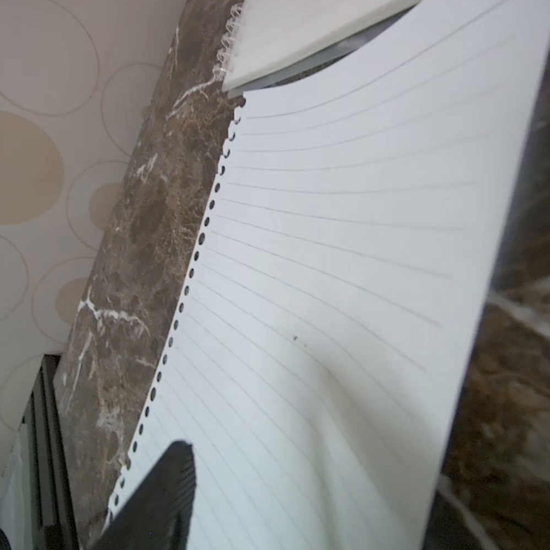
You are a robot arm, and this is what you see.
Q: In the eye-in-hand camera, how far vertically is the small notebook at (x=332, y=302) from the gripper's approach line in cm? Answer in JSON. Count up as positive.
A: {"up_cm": 1.7}
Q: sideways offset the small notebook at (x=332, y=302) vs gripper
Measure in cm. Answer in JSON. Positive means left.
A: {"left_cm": -1.5}
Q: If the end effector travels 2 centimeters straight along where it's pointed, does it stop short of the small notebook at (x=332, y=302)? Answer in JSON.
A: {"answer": true}
